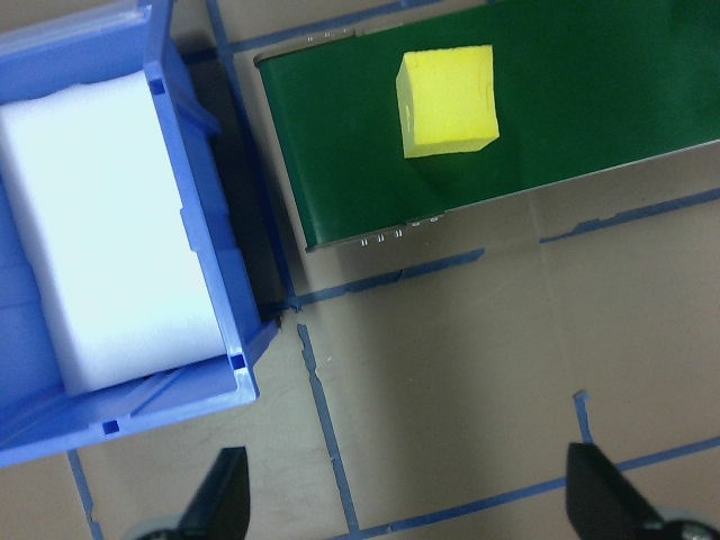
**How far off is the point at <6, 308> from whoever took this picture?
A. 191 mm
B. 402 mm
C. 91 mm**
B

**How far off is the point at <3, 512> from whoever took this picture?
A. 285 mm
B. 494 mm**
B

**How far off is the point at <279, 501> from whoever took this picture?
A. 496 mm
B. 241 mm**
A

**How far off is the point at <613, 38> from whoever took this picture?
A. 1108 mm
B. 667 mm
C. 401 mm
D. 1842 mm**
C

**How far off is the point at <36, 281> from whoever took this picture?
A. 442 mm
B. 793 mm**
A

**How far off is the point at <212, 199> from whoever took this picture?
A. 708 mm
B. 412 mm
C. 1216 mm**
B

